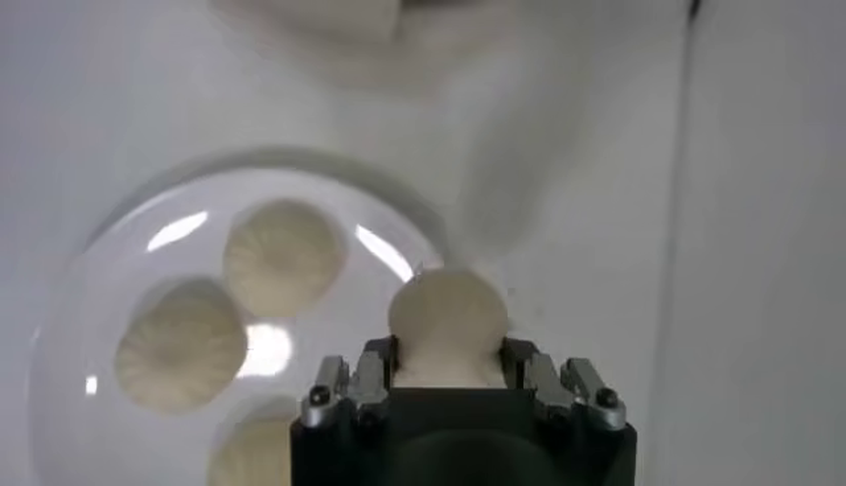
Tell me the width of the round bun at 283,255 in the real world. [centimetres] 10.1 centimetres
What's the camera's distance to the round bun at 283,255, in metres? 0.385 metres
